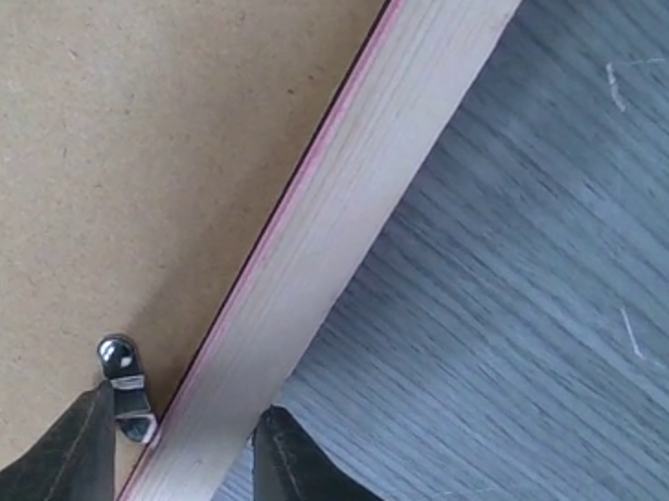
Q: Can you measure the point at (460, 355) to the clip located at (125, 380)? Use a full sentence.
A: The straight-line distance between the point at (460, 355) and the clip located at (125, 380) is 2.5in.
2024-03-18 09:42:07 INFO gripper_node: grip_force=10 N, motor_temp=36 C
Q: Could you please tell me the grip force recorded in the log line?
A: The recorded grip force is 10 N.
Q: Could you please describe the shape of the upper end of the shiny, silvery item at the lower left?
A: Its upper end is rounded.
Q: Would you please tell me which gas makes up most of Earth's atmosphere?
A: Nitrogen makes up most of Earth's atmosphere.
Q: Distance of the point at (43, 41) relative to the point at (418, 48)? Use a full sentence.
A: The point at (43, 41) lies at a distance from the point at (418, 48) of about 2.2in.
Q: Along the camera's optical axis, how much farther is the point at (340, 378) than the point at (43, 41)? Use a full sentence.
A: The point at (340, 378) is farther from the camera than the point at (43, 41) by 1.5in.
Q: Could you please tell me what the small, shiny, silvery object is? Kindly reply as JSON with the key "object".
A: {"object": "metal clip"}
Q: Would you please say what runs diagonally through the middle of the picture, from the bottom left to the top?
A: It is a pale strip of wood that looks like the edge of a frame.
